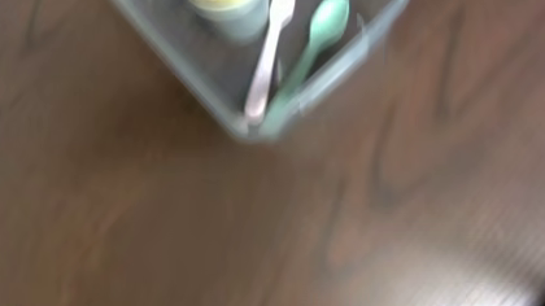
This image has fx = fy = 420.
Prompt: For this image, determine the depth of pixel x=261, y=284.
A. 17.2in
B. 10.4in
Response: A. 17.2in

Prompt: For this image, determine the depth of pixel x=287, y=280.
A. 17.0in
B. 32.5in
C. 8.9in
Response: A. 17.0in

Prompt: For this image, determine the depth of pixel x=395, y=174.
A. 16.9in
B. 8.9in
Response: A. 16.9in

Prompt: For this image, determine the depth of pixel x=452, y=11.
A. 17.4in
B. 33.4in
Response: A. 17.4in

Prompt: For this image, determine the depth of pixel x=402, y=270.
A. 16.4in
B. 26.1in
C. 41.6in
Response: A. 16.4in

Prompt: For this image, determine the depth of pixel x=388, y=117.
A. 11.2in
B. 17.2in
C. 7.3in
D. 26.5in
Response: B. 17.2in

Prompt: From this vantage point, how far off is pixel x=31, y=243?
A. 19.4in
B. 41.2in
Response: A. 19.4in

Prompt: I'd like to know the distance between pixel x=261, y=284 and pixel x=31, y=243.
A. 11.8in
B. 20.9in
Response: A. 11.8in

